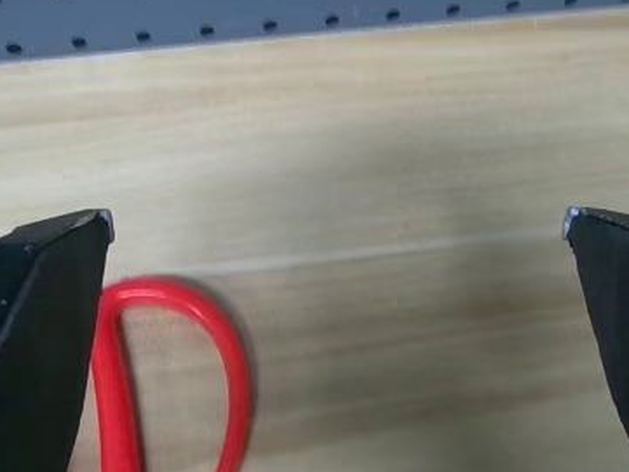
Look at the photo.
the red-handled scissors at 185,363 vs point 33,323 nearer:
point 33,323
more distant: point 284,427 or point 469,138:
point 469,138
point 471,208 depth value:
22.4 cm
